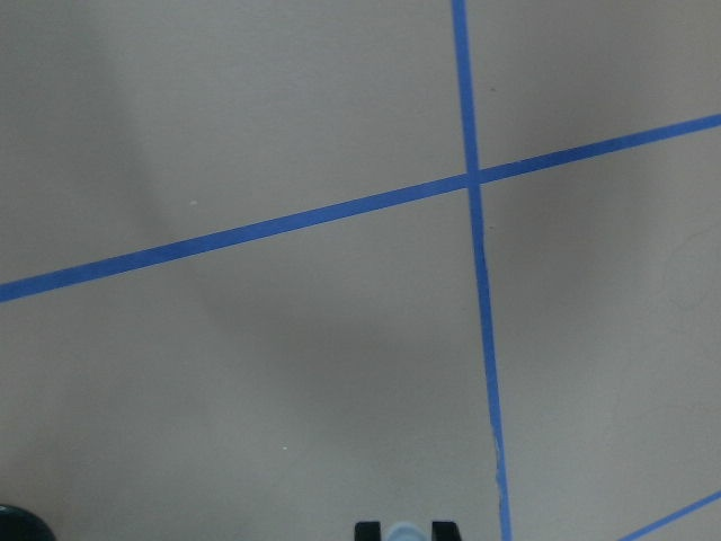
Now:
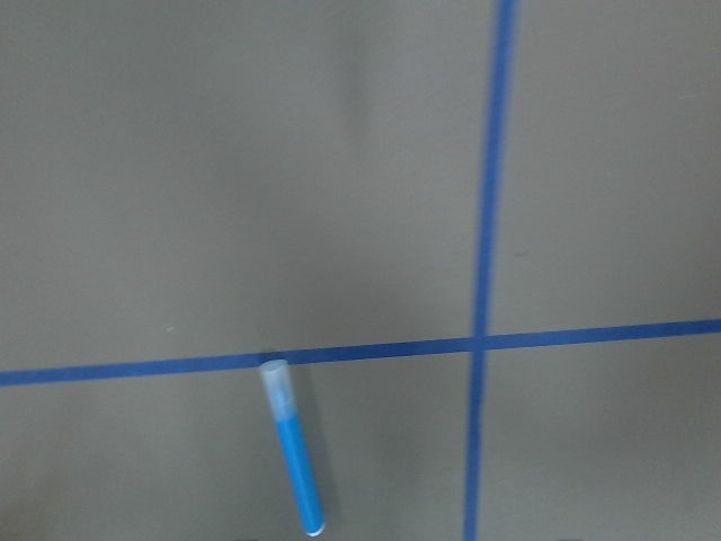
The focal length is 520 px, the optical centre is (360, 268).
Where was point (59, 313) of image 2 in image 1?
[65, 218]
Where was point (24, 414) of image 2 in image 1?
[34, 344]
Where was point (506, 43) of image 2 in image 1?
out of view
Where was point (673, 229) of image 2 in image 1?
[576, 62]
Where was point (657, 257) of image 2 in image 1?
[570, 88]
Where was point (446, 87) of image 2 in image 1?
out of view
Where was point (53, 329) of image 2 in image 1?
[61, 237]
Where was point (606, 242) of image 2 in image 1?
[532, 79]
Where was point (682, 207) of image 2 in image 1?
[578, 43]
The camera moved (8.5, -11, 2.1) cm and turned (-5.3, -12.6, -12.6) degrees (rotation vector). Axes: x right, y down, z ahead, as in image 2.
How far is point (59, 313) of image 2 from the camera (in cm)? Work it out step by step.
In image 1: (65, 218)
Lens distortion: small
Corrected for the turn = (65, 218) rotated by (5.3, 12.6, 12.6) degrees = (218, 129)
Shift in y = 129 - 313 = -184 px
Pixels from centre = 129 - 268 = -139 px
Depth = (focal length × move down - pixels from centre × move ahead) / shift = (520 × (-11) - (-139) × 2.1) / (-184) = (-5720 - (-291.9)) / (-184) = -5428.1 / (-184) = 29.5 cm
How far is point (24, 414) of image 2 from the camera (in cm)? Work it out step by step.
In image 1: (34, 344)
Lens distortion: small
Corrected for the turn = (34, 344) rotated by (5.3, 12.6, 12.6) degrees = (174, 237)
Shift in y = 237 - 414 = -177 px
Pixels from centre = 237 - 268 = -31 px
Depth = (focal length × move down - pixels from centre × move ahead) / shift = (520 × (-11) - (-31) × 2.1) / (-177) = (-5720 - (-65.1)) / (-177) = -5654.9 / (-177) = 31.9 cm
